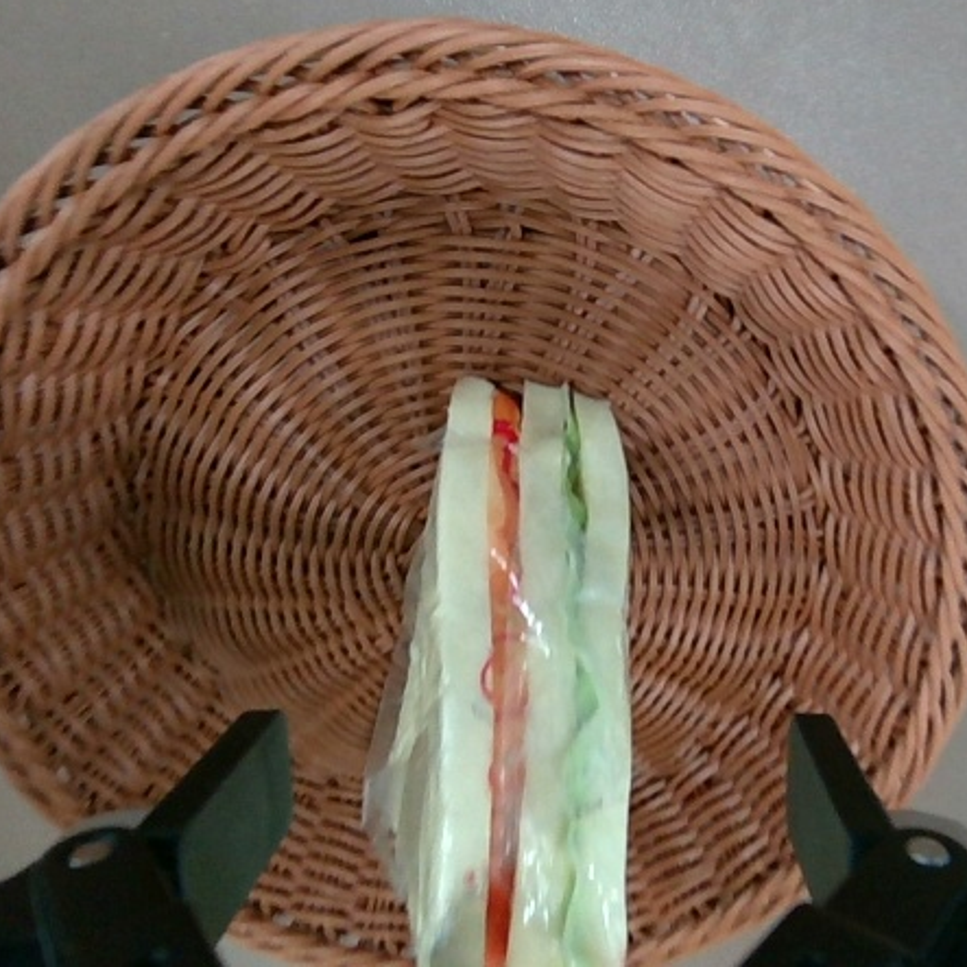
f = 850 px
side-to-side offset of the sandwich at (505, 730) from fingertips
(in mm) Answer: left: 11mm
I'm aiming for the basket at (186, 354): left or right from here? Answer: left
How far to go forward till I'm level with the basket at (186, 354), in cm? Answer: 10.1cm
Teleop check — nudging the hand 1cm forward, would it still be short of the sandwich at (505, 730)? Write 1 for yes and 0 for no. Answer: 1
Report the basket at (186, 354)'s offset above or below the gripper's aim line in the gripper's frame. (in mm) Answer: up: 67mm
